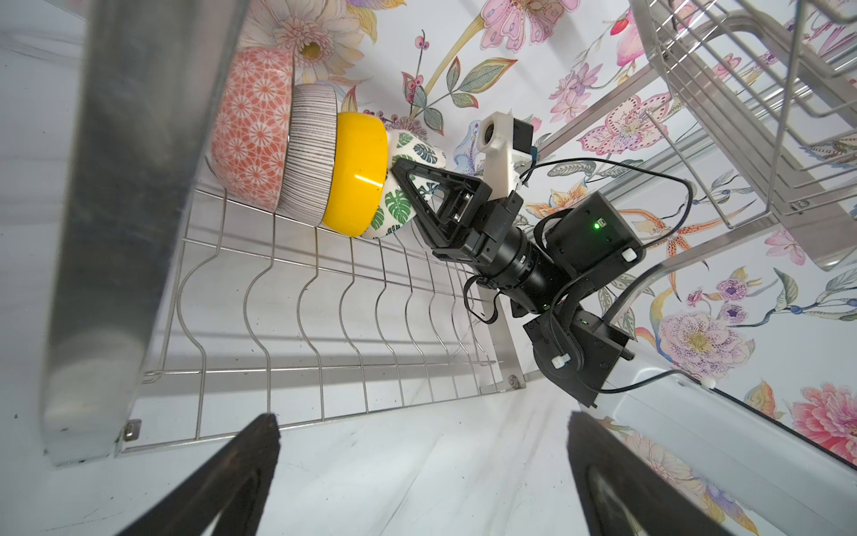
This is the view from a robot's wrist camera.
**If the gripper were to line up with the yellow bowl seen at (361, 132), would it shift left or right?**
left

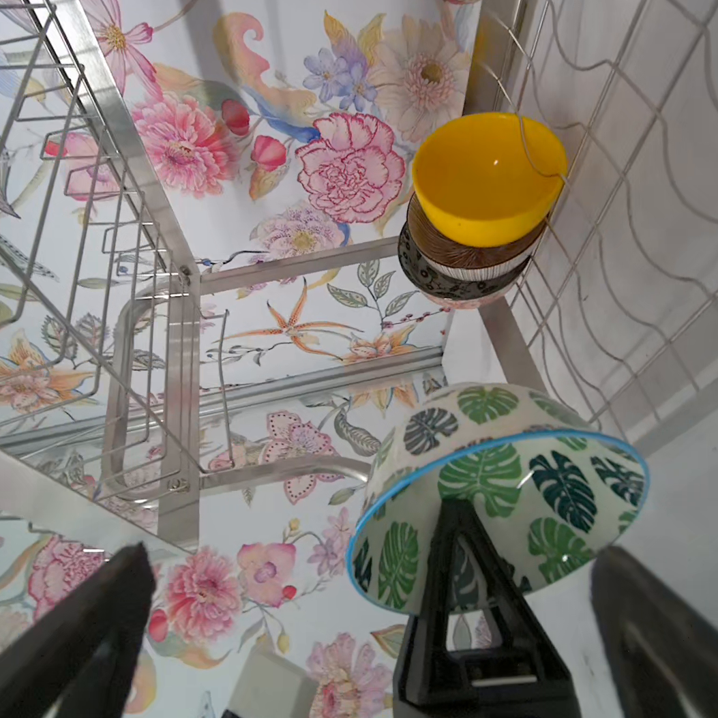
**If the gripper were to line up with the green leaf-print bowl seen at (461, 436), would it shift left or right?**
right

